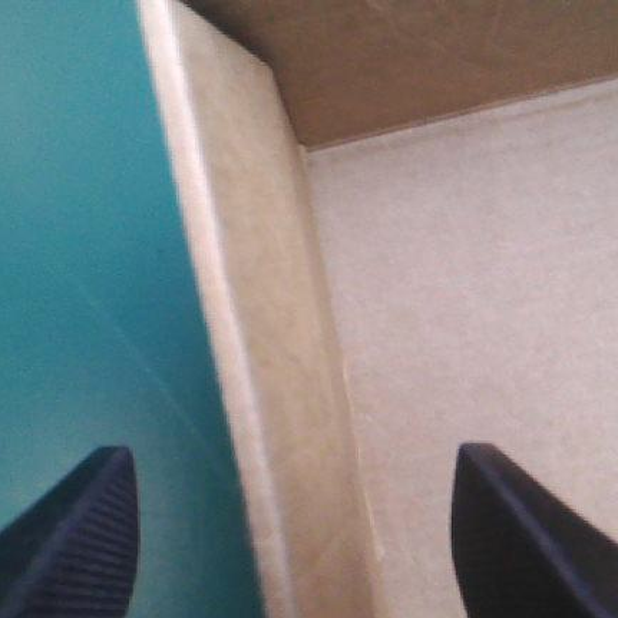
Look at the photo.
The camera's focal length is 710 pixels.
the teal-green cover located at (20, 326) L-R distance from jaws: 7.9cm left
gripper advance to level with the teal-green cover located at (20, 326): 9.1cm
